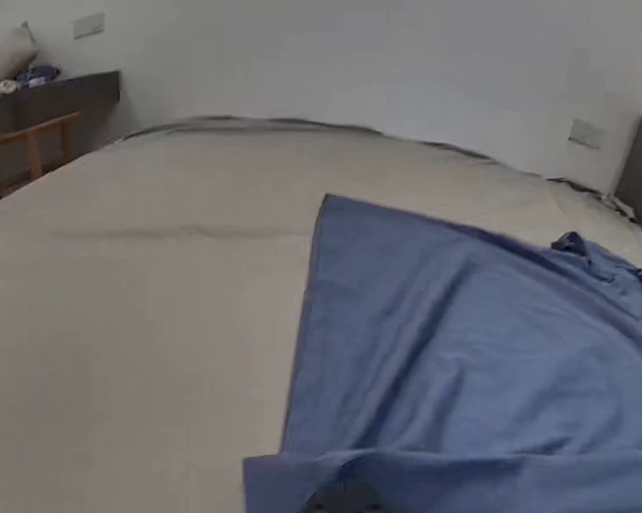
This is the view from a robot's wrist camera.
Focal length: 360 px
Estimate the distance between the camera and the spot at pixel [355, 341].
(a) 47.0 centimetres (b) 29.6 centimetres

b

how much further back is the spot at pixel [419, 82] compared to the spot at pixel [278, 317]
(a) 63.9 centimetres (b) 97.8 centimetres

b

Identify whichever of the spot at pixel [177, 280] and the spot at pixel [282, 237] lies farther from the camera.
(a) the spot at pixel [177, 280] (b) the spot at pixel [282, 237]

b

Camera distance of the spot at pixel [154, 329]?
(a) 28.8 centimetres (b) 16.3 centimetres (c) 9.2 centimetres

a

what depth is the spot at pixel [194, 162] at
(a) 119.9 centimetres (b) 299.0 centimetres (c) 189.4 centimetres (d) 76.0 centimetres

d

